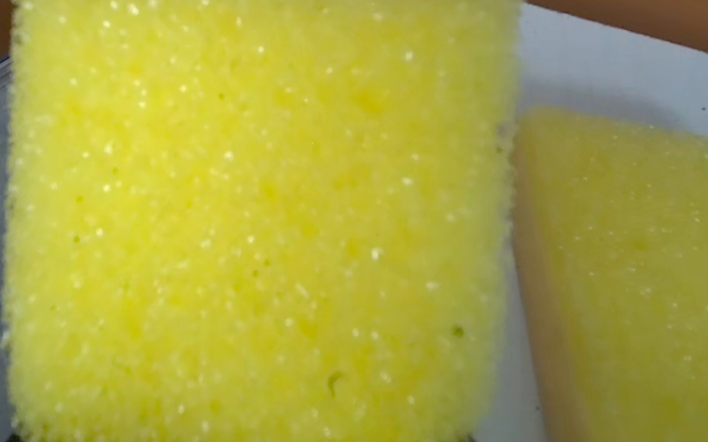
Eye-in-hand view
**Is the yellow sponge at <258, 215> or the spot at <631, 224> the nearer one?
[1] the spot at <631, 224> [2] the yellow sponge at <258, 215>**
2

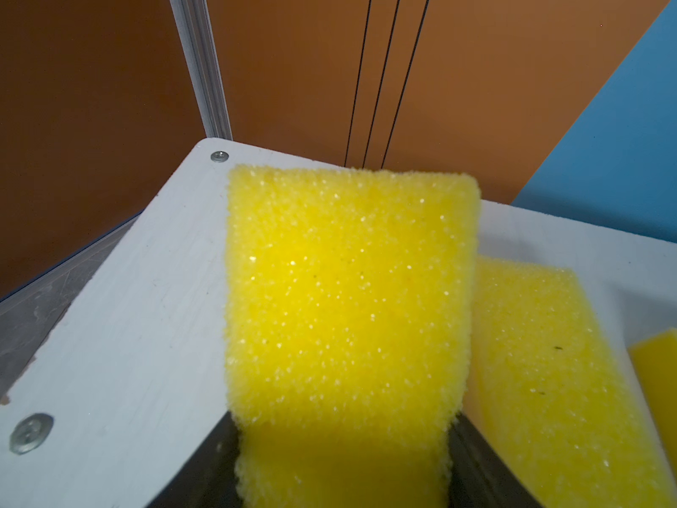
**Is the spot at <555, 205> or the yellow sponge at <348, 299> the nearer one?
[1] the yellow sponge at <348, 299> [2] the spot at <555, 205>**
1

